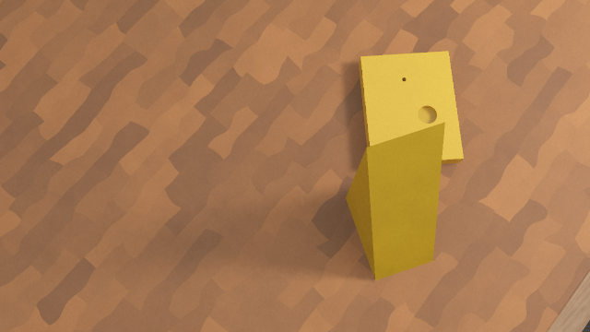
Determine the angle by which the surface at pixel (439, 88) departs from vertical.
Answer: 90 degrees.
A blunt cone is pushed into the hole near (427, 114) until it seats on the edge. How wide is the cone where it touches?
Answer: 0.8 inches.
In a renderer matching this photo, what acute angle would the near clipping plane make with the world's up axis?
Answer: 76 degrees.
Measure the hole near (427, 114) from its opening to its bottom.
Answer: 0.3 inches.
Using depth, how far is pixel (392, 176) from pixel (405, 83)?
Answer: 7.6 inches.
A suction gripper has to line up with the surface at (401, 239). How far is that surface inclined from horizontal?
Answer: 65 degrees.
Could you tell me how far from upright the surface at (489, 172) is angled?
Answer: 90 degrees.
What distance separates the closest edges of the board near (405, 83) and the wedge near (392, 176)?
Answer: 0.6 inches.
